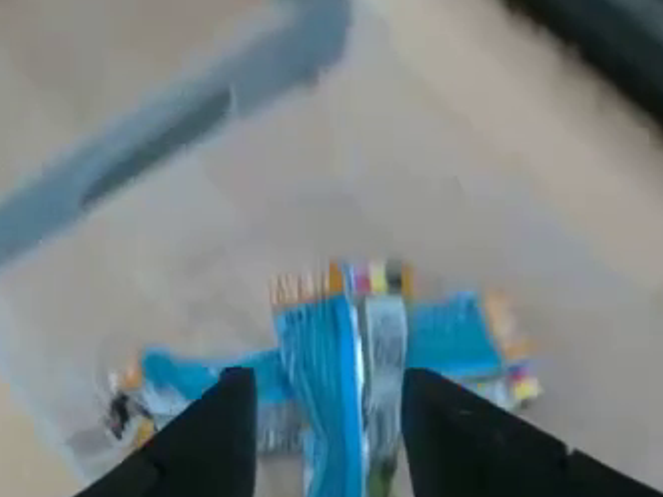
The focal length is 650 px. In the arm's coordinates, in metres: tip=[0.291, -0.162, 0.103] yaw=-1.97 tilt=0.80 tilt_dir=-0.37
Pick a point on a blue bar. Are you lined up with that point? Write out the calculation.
Blue bar: pixel (330, 418)
Going straight down, the gripper lands at: (317, 473)
Gap right in the image: about 0.004 m
Gap up in the image: about 0.014 m
Image right, in the arm's axes = (cos(yaw), sin(yaw)) = (cos(-1.97), sin(-1.97)) = (-0.389, -0.921)
Image up, in the arm's axes = (-sin(yaw), cos(yaw)) = (0.921, -0.389)
Move = gap right * image right + gap up * image up = 0.004 * (-0.389, -0.921) + 0.014 * (0.921, -0.389) = (0.011, -0.009) m
New position = tip + move = (0.291, -0.162) + (0.011, -0.009) = (0.302, -0.171) m
Distance to move = sqrt(0.011^2 + (-0.009)^2) = 0.014 m
Lined up (within 0.02 m)? 0.014 < 0.02, so yes
